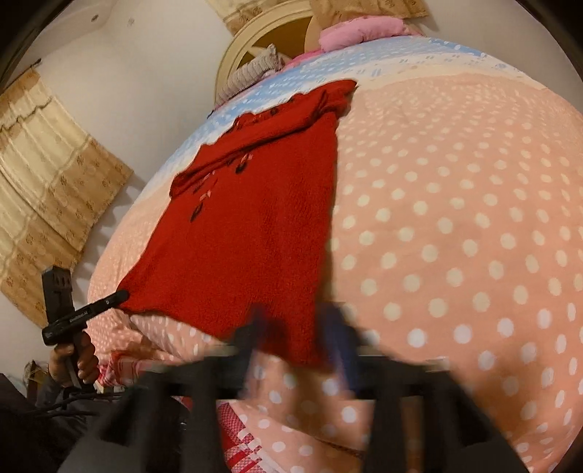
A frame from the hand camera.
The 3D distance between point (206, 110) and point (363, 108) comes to 2248 millimeters.
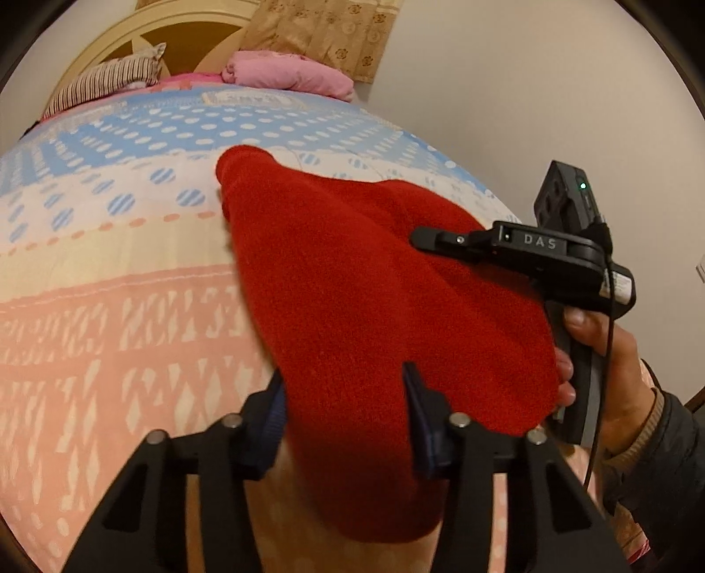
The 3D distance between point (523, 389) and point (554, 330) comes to 56 millimeters.
